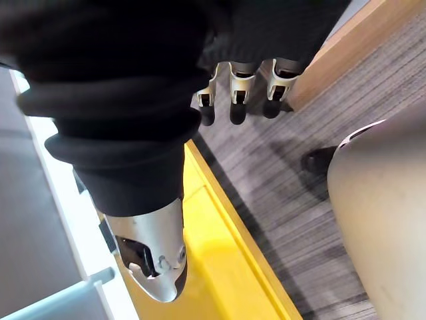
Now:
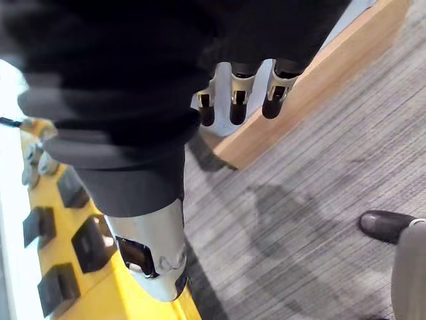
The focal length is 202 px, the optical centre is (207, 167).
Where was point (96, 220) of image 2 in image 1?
hidden
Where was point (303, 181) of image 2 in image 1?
[366, 121]
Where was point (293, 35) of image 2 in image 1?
on the gripper
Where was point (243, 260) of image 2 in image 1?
[292, 205]
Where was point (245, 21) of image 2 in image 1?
on the gripper
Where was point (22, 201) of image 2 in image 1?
hidden
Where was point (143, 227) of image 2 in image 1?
on the gripper
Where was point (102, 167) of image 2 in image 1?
on the gripper
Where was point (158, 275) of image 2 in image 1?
on the gripper
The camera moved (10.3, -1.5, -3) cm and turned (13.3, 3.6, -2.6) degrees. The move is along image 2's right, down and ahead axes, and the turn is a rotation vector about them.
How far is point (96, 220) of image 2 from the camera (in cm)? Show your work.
Match in image 1: hidden, so can't triangulate
Depth ≈ 53.6 cm
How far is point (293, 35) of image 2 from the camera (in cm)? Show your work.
Match in image 1: it moves with the camera, so can't triangulate
Depth ≈ 7.4 cm
